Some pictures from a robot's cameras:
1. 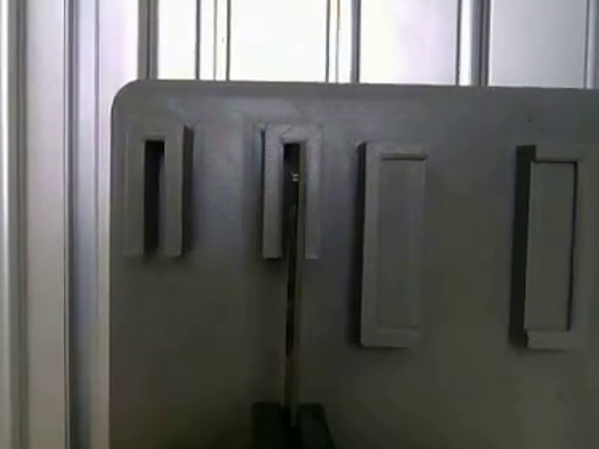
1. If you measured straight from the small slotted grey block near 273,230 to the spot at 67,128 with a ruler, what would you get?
~7.4 centimeters.
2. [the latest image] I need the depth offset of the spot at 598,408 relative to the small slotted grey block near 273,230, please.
~3.1 centimeters.
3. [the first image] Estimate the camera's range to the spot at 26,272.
~18.7 centimeters.
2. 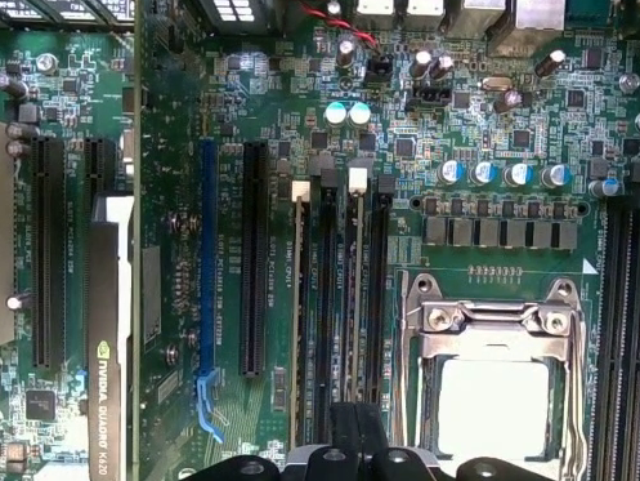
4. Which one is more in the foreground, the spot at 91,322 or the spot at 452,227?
The spot at 91,322.
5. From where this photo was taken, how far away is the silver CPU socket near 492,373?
~19.6 centimeters.
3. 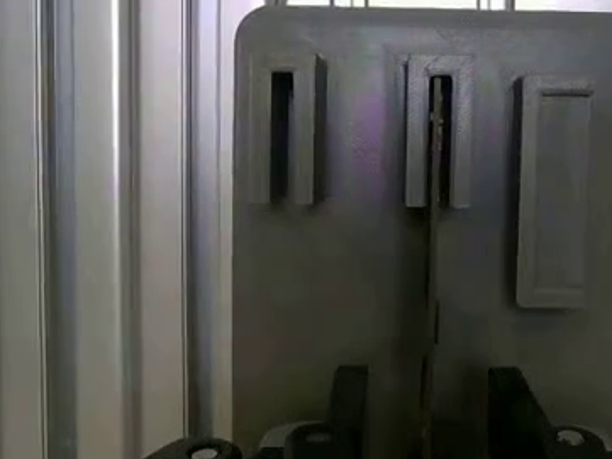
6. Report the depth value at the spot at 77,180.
~19.0 centimeters.
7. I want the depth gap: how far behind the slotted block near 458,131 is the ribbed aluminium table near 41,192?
~4.4 centimeters.
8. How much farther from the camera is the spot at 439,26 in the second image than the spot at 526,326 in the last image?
2.7 centimeters.
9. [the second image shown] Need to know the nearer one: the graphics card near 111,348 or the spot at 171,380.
The graphics card near 111,348.
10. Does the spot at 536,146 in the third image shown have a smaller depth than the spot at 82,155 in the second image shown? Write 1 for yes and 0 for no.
1
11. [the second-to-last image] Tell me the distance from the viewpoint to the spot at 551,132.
~20.2 centimeters.
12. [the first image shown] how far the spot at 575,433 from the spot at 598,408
~1.0 centimeters.
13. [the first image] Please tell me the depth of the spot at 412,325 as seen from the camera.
~18.3 centimeters.
